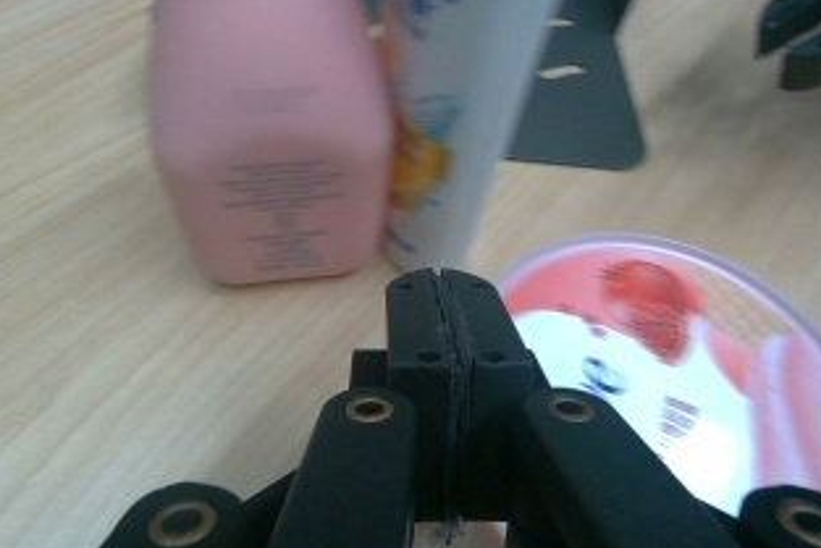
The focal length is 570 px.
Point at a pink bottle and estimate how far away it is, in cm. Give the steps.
Location: (274, 124)
Edges: (153, 136), (392, 136)
Apparent span = 392 − 153 = 239 px
Real span ≈ 6.6 cm
Distance from the camera = focal length × real span ÷ apparent span = 570 × 6.6 ÷ 239 = 15.7 cm
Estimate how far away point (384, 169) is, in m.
0.17
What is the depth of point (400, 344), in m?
0.09
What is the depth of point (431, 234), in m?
0.20
